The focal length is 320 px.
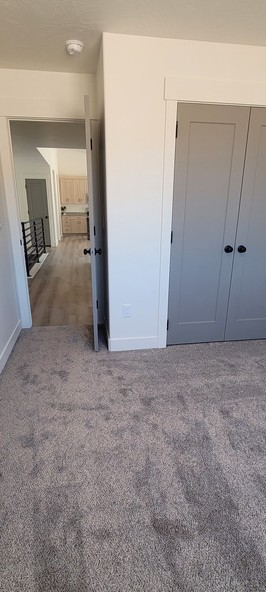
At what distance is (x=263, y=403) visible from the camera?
215 centimetres

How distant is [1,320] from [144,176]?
167 centimetres

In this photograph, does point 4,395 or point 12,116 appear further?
point 12,116

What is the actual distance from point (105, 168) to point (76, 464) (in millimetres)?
2100

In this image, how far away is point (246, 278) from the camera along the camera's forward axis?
9.76ft

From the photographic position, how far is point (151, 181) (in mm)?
2552

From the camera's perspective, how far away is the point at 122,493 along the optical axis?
1472 millimetres

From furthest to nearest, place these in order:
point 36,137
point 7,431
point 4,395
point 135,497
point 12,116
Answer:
1. point 36,137
2. point 12,116
3. point 4,395
4. point 7,431
5. point 135,497

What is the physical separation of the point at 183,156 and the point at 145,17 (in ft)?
2.88

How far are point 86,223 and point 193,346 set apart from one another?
9.76 m

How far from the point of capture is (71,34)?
2.25 m

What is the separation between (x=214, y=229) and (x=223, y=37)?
1.35 meters

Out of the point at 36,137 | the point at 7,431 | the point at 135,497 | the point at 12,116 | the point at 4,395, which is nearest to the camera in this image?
the point at 135,497

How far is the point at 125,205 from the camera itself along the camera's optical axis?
2.56 m

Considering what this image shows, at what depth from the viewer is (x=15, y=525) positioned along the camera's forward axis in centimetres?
131

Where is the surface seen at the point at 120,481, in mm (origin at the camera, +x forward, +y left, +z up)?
(1537, 61, -926)

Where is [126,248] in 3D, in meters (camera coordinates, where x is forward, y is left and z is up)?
(2.66, 0.05, 0.39)

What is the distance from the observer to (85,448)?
175 centimetres

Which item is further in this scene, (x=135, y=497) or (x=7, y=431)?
(x=7, y=431)

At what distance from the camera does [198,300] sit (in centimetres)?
297

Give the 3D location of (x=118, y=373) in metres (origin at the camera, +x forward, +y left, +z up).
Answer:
(2.52, 0.11, -0.63)

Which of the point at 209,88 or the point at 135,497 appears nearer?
the point at 135,497

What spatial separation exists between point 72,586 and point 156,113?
9.17ft
